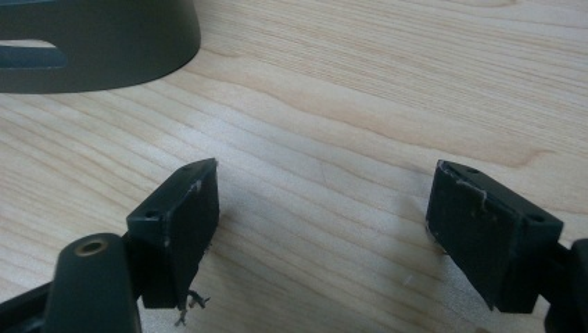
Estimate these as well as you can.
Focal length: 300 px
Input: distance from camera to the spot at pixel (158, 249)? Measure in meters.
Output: Around 0.069 m
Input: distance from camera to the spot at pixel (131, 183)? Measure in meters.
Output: Around 0.143 m
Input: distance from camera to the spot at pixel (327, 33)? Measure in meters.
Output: Around 0.183 m
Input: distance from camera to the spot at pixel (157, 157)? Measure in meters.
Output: Around 0.148 m
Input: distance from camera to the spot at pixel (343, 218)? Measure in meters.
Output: Around 0.133 m
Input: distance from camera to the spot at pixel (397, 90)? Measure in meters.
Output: Around 0.164 m
